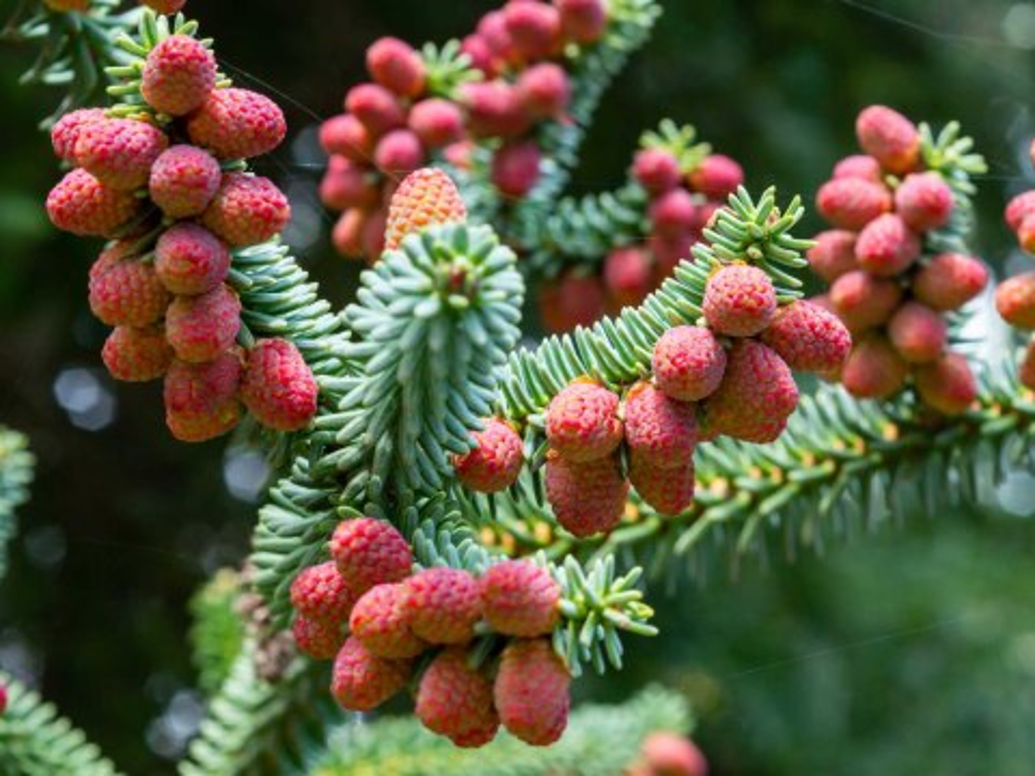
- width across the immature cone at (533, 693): 0.8cm
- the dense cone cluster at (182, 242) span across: 2.3cm
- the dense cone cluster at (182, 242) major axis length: 4.4cm
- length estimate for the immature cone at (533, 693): 1.1cm
